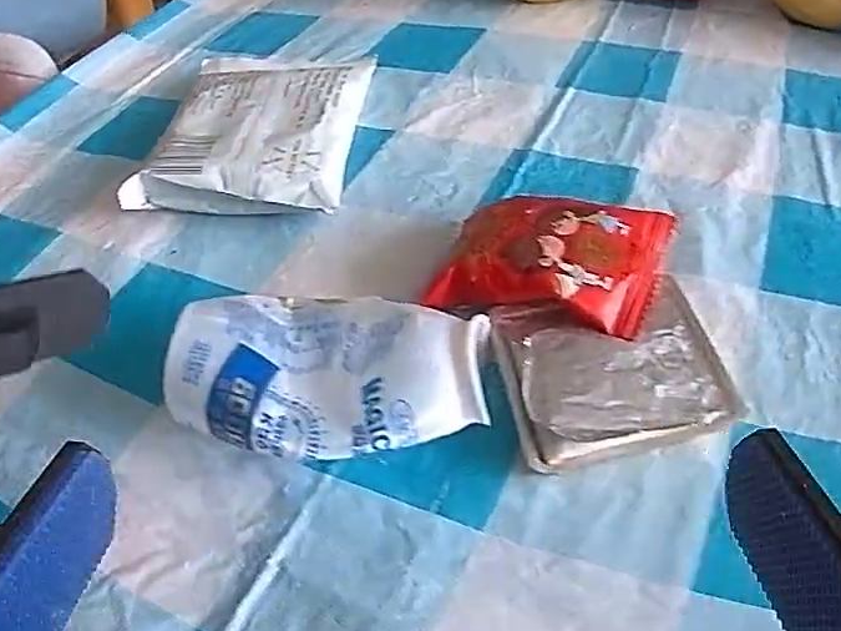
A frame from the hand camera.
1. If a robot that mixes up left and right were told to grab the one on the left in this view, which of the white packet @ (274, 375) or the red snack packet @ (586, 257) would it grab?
the red snack packet
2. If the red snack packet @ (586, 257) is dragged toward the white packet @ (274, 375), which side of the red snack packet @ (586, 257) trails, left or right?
right
